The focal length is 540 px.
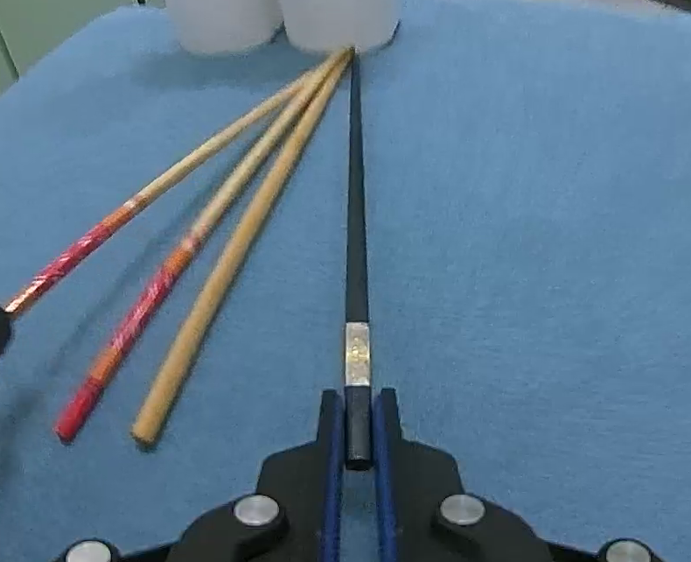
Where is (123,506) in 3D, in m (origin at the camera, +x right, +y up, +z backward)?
(-0.065, -0.066, -0.137)

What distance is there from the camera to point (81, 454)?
5.88 inches

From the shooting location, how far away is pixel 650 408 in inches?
5.37

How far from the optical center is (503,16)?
0.316 meters

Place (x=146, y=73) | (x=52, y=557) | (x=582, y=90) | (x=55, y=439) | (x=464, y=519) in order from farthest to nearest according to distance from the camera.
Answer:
(x=146, y=73), (x=582, y=90), (x=55, y=439), (x=52, y=557), (x=464, y=519)

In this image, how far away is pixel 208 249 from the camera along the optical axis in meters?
0.200

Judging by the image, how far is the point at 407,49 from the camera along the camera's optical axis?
0.291m

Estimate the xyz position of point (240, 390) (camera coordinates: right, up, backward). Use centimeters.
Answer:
(-3.2, -3.3, -15.9)

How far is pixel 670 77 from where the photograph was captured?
0.835 feet

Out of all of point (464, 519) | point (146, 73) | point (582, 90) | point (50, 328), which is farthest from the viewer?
point (146, 73)

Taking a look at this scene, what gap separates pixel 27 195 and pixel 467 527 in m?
0.269

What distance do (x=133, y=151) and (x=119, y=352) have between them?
130 millimetres

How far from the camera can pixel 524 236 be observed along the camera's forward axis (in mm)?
186

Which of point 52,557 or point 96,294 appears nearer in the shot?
point 52,557

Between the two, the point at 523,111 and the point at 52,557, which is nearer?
the point at 52,557

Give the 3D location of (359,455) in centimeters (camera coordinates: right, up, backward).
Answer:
(0.3, -4.0, -11.8)

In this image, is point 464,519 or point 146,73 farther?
point 146,73

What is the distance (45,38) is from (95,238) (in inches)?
55.40

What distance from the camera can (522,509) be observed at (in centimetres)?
12.5

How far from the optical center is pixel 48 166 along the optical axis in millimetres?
263

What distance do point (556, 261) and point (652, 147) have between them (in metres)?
0.094

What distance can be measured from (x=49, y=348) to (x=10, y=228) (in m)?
0.093
